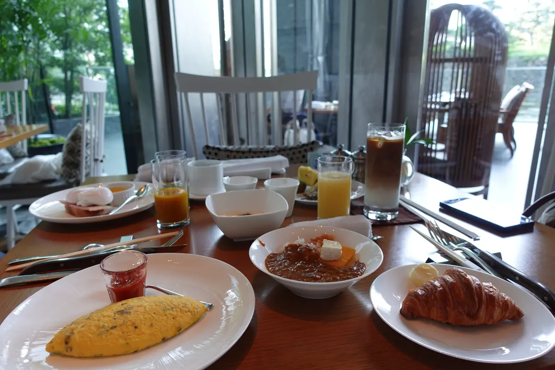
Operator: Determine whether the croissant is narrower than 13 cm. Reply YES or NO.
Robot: YES.
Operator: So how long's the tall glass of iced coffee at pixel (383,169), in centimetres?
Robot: 16.1
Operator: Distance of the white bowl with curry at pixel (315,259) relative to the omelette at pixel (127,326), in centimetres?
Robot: 23.4
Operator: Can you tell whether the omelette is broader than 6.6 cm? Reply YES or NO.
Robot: NO.
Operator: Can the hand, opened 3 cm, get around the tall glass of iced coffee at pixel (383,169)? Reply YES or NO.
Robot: NO.
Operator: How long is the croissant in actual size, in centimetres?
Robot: 12.3
